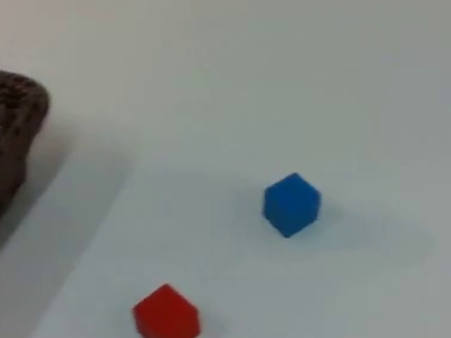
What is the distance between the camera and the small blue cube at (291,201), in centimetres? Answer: 49.2
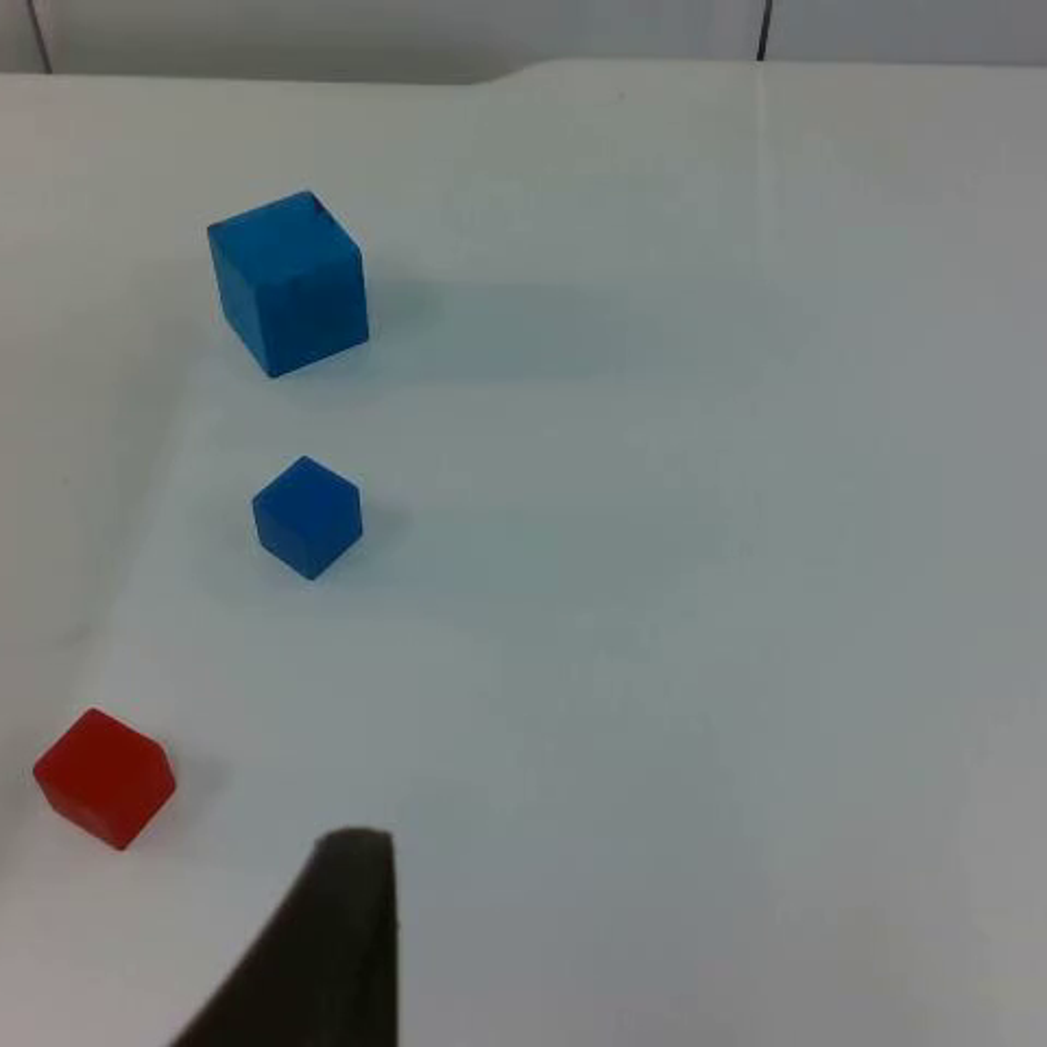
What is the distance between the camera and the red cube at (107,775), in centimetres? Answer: 41.3
